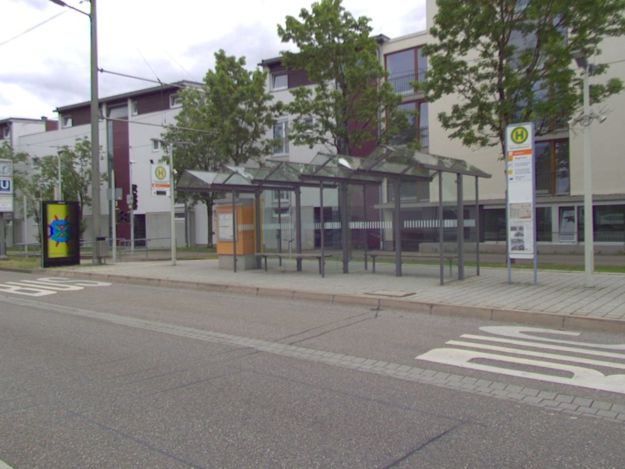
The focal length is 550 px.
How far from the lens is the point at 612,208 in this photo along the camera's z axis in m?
24.4

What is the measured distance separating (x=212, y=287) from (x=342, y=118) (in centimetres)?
1263

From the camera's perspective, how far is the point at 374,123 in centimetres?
2439

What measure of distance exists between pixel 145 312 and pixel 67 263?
11164 mm

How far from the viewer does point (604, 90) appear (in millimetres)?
16648

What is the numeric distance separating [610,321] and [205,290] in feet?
26.7

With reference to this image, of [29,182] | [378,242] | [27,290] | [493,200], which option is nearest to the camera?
[27,290]

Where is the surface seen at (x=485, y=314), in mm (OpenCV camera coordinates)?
(2598, 1177, 8415)

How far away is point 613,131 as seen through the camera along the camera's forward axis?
74.0 ft

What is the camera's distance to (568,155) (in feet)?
86.0

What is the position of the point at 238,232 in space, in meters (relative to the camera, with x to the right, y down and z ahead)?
(-2.11, -0.05, 15.31)

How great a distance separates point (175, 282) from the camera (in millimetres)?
13277

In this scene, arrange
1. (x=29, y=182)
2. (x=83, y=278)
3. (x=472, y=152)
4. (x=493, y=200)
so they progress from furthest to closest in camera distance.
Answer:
(x=29, y=182)
(x=472, y=152)
(x=493, y=200)
(x=83, y=278)

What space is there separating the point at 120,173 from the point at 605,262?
32162 mm

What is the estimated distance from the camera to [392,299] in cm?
950

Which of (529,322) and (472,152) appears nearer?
(529,322)

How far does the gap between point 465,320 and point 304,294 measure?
3.39 meters

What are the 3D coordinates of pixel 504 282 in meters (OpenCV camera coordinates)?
(3.84, 0.94, 11.19)

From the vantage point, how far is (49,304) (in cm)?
1163

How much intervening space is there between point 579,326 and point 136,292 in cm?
931

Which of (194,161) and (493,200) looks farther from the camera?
(194,161)

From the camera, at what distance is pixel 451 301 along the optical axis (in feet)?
30.1

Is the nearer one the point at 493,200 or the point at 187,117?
the point at 493,200
